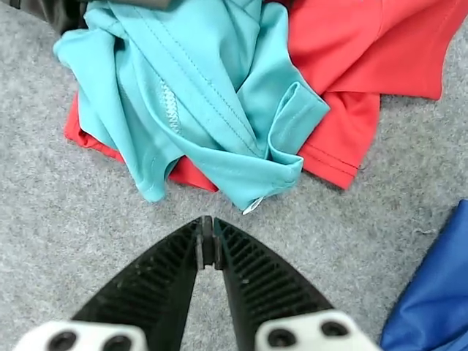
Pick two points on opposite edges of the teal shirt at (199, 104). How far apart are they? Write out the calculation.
Actual size ≈ 15.3 cm
Edge pixels: (79, 104), (325, 104)
Apparent size = 325 − 79 = 246 px
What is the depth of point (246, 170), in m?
0.191
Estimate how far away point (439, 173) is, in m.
0.249
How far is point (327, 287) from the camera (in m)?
0.257
